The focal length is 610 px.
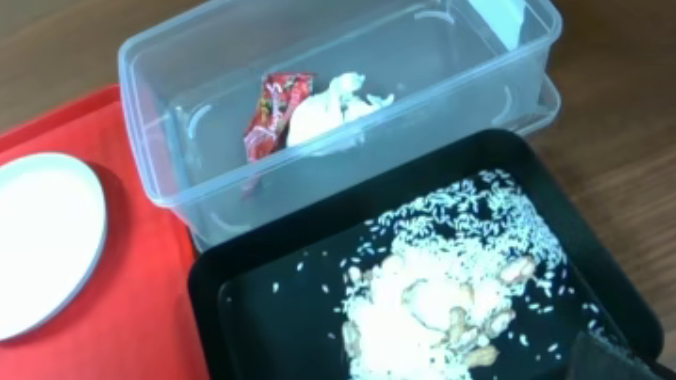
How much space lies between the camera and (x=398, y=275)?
456mm

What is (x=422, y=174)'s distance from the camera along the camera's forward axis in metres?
0.476

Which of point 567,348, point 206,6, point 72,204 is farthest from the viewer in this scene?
point 72,204

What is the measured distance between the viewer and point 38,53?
0.678m

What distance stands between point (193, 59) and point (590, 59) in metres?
0.338

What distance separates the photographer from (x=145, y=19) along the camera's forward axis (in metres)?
0.667

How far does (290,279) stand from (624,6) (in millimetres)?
368

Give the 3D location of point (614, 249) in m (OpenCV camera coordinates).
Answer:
(0.185, 0.039, 0.438)

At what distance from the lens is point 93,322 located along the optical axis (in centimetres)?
48.6

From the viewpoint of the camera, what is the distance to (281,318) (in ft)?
1.501

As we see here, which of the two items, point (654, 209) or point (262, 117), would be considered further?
point (262, 117)

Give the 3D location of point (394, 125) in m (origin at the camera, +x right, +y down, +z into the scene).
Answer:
(0.039, -0.046, 0.433)

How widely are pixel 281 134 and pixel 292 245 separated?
10.1 cm

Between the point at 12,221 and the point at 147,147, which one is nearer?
the point at 147,147

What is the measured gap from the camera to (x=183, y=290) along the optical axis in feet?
1.591

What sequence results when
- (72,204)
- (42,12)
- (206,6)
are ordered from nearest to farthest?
(206,6)
(72,204)
(42,12)

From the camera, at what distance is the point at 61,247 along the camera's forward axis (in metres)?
0.528

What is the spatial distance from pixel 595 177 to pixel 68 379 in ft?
1.392

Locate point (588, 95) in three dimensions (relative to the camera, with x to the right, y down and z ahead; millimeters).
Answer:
(198, -77, 503)

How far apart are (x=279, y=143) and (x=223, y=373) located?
191mm

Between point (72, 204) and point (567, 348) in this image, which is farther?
point (72, 204)

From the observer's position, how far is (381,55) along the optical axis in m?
0.559

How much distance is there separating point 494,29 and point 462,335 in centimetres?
25.6
